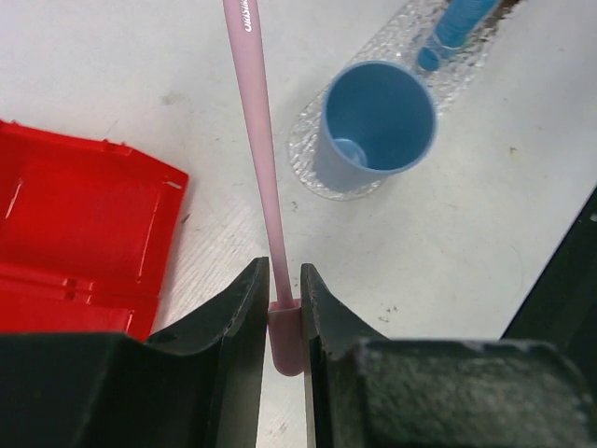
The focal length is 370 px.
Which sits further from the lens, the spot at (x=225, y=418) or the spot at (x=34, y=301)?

the spot at (x=34, y=301)

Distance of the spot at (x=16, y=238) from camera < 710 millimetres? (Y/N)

Y

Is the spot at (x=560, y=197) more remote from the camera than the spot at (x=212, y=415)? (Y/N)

Y

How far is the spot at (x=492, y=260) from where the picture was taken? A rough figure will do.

404 millimetres

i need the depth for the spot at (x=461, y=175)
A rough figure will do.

411 millimetres

